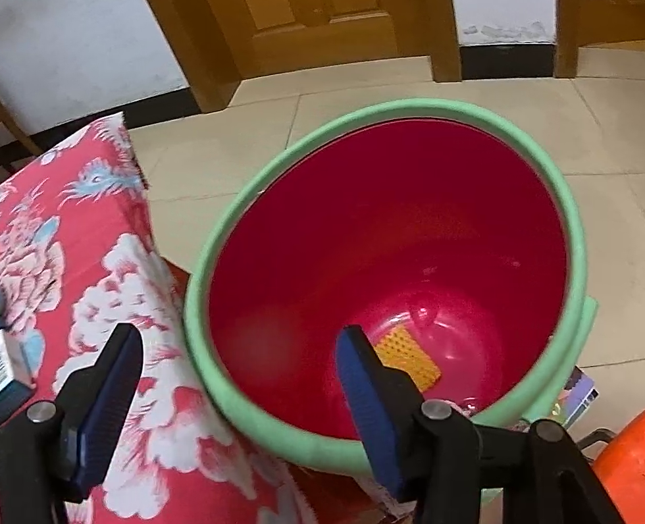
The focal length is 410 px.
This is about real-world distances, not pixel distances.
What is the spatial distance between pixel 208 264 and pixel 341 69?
1.38 metres

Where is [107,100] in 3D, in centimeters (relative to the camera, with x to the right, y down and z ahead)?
(-89.9, -69.1, 145.0)

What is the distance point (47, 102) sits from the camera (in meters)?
1.45

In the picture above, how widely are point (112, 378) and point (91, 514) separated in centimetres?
11.8

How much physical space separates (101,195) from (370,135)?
0.22 m

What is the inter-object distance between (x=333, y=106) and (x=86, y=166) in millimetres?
1075

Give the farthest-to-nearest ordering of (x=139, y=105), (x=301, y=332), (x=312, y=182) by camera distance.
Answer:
1. (x=139, y=105)
2. (x=301, y=332)
3. (x=312, y=182)

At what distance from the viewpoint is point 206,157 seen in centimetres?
128.1

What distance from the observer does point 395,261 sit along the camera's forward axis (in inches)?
16.09

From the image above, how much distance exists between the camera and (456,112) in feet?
0.85

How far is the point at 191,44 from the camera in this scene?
1.22 meters

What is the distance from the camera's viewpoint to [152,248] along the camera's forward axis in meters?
0.27

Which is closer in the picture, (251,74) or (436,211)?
(436,211)

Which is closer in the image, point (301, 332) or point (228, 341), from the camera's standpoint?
point (228, 341)

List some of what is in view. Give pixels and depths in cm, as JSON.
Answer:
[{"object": "bin", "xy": [570, 215], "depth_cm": 19.3}]

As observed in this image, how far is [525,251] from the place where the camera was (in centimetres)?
27.7

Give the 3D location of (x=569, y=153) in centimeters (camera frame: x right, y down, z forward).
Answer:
(69.5, -27.1, 93.4)

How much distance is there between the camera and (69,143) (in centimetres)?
38.8
